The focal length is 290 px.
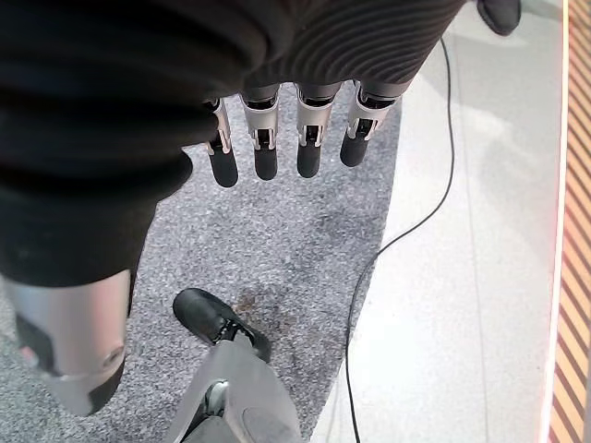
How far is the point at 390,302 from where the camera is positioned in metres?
0.580

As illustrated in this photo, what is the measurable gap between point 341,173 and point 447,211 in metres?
0.252

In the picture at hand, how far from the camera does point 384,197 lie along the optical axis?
637 mm

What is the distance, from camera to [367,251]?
0.598 meters

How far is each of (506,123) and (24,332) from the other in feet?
3.223

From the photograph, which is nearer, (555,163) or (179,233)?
(179,233)

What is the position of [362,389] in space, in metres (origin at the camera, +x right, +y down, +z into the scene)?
(0.143, 0.272, 0.530)

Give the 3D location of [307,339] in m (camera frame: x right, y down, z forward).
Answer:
(0.044, 0.185, 0.535)

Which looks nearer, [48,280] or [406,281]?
[48,280]

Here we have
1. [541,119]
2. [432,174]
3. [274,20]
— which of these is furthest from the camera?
[541,119]

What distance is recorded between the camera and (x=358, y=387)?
53.0cm

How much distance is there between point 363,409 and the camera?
52.2 centimetres

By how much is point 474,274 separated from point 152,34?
2.374 ft

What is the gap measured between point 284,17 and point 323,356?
0.538m

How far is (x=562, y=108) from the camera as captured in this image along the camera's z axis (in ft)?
2.592

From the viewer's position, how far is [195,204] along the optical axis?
22.52 inches

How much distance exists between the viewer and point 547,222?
679 mm

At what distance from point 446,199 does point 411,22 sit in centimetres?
66.5

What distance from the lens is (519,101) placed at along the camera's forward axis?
0.775 meters

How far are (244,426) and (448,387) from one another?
519 millimetres

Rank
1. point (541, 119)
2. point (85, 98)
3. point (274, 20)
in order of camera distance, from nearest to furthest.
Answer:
1. point (85, 98)
2. point (274, 20)
3. point (541, 119)

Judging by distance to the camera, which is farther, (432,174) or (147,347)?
(432,174)

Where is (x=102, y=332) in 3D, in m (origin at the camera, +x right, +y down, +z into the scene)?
(-0.038, 0.020, 0.063)
